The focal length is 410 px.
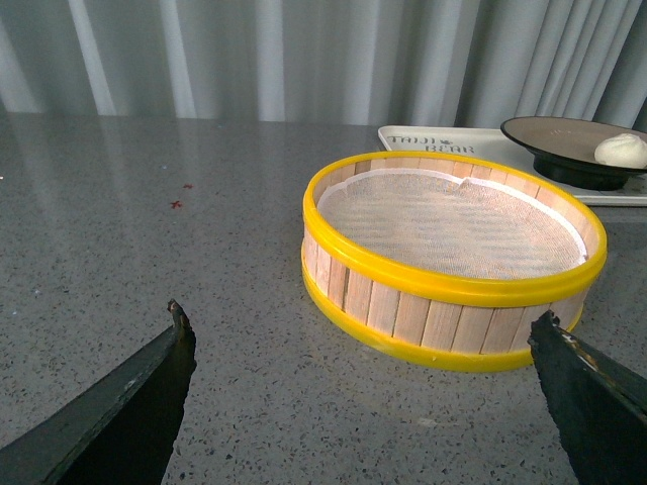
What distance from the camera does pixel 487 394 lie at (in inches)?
9.11

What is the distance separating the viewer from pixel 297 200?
1.454 ft

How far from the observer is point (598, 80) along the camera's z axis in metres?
0.681

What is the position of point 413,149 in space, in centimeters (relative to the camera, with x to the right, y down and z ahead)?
(14.3, -15.7, 63.4)

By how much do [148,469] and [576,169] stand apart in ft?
1.809

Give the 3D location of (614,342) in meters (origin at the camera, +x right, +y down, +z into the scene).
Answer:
(0.201, 0.065, 0.276)

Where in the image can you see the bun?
[622, 151]

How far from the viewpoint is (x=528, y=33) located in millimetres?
627

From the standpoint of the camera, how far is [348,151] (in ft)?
2.001

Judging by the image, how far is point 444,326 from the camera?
23.0cm

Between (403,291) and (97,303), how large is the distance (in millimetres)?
213

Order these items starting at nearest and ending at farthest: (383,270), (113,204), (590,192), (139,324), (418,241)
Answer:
(383,270) < (139,324) < (418,241) < (113,204) < (590,192)

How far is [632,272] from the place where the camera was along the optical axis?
1.152 ft

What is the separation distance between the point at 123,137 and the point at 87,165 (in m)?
0.121

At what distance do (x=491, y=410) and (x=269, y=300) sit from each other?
6.28 inches

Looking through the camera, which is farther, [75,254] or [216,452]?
[75,254]

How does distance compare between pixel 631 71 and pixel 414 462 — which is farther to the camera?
pixel 631 71

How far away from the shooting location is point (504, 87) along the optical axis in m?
0.682
